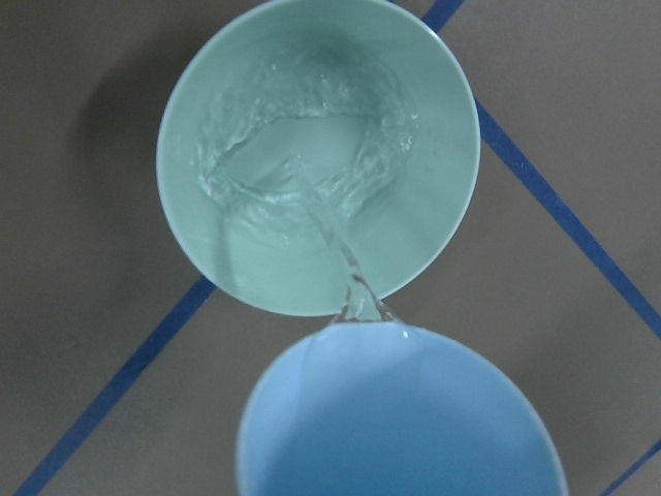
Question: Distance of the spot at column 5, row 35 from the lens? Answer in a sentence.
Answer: In this image, the depth of the spot at column 5, row 35 is roughly 0.169 m.

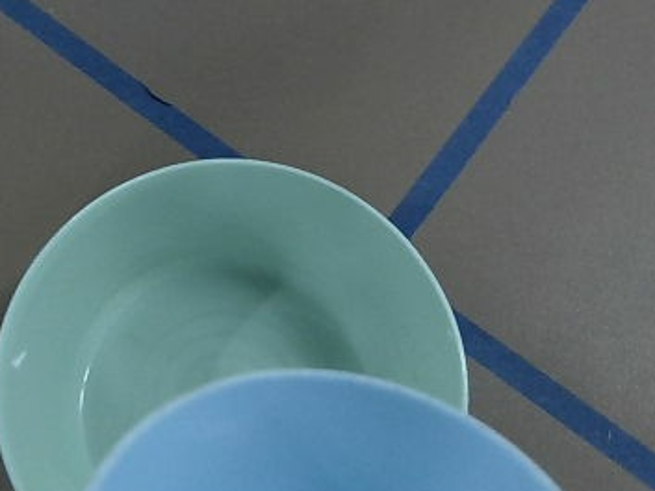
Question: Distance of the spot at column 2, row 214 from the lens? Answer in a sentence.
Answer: In this image, the depth of the spot at column 2, row 214 is roughly 0.273 m.

